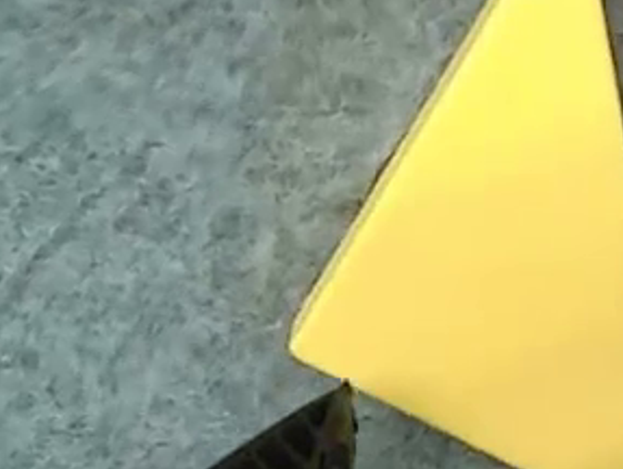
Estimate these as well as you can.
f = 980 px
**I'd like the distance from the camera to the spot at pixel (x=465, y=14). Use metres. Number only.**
0.120

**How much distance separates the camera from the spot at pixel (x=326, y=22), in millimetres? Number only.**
123

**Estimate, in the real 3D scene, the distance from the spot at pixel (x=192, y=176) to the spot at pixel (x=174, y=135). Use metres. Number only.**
0.006

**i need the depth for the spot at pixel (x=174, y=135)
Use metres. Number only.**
0.130

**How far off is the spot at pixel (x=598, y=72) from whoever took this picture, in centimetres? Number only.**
11.5

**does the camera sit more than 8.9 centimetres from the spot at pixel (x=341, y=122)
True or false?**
True

